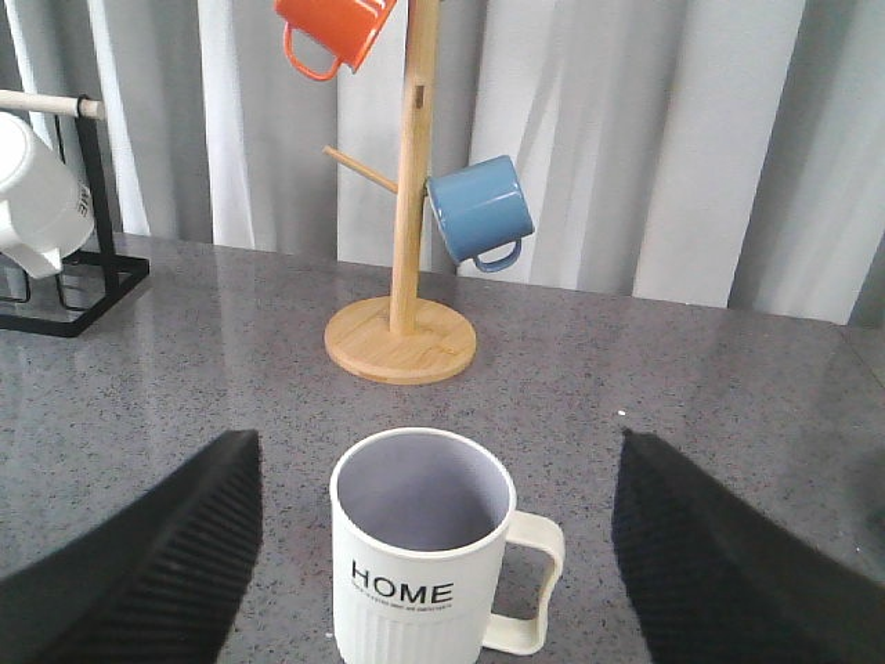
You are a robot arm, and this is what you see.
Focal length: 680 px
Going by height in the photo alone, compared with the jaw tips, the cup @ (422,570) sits lower.
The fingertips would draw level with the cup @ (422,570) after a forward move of 12.3 cm.
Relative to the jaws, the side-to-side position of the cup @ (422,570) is 0.9 cm left.
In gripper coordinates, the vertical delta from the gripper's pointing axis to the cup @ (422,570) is 12.1 cm down.
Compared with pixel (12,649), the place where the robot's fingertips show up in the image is higher.
